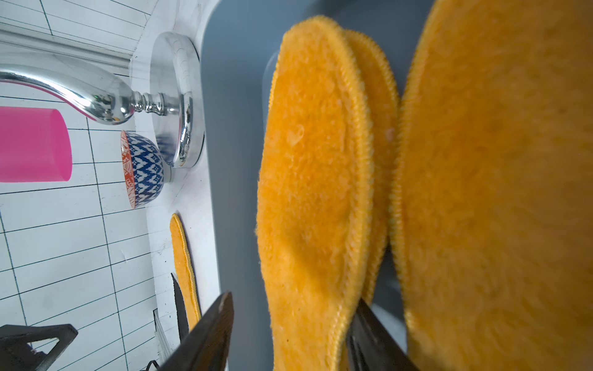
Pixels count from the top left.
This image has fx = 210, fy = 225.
Prompt: In this picture, how far from the camera is the patterned bowl at (142, 169)? Answer in millimeters. Tell me briefly.
Response: Roughly 303 millimeters from the viewpoint.

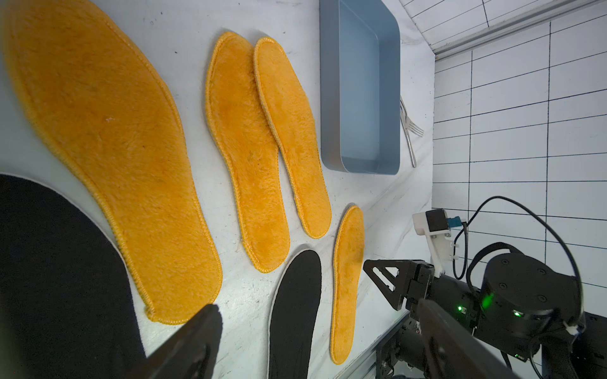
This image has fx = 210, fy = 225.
Prompt: In this picture, how far from the camera is the blue-grey storage box at (359, 99)? Answer in millimeters. Tell me briefly.
Response: Roughly 388 millimeters from the viewpoint.

